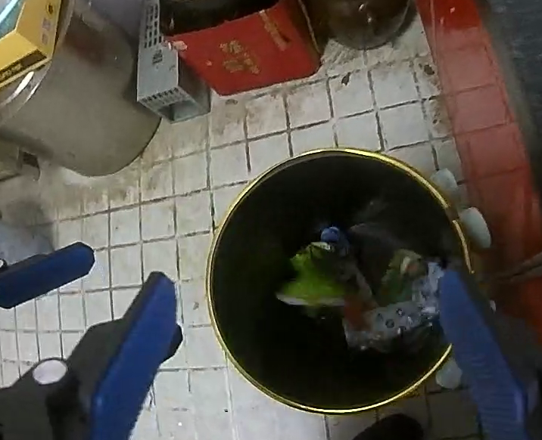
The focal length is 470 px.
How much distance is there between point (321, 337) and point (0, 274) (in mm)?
459

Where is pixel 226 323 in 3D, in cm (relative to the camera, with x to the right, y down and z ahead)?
(-4.3, 10.1, 44.3)

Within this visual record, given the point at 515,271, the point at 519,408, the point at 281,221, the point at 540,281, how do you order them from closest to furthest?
1. the point at 519,408
2. the point at 540,281
3. the point at 515,271
4. the point at 281,221

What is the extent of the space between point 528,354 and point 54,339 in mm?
1264

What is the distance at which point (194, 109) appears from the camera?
1064 millimetres

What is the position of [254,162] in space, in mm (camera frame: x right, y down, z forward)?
(-36, -126, 1009)

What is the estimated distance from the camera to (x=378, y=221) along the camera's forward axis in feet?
1.982

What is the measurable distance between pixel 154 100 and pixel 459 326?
38.45 inches

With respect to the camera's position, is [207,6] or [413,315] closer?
[413,315]

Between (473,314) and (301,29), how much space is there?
858mm

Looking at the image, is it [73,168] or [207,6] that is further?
[73,168]

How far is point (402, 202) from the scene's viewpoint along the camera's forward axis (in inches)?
19.79

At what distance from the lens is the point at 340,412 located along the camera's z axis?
375 millimetres

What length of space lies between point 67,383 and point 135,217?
3.456 feet

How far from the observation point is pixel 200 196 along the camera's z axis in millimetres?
1039

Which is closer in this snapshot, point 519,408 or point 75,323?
point 519,408

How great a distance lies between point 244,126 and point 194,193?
0.190 meters

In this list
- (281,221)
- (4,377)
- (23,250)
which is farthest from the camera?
(4,377)

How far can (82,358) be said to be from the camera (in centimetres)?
8.7

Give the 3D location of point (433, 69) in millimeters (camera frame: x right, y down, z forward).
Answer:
(342, -316, 903)

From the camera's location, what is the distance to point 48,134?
0.902 metres

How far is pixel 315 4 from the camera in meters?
0.862

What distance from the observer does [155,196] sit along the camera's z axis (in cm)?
108.4
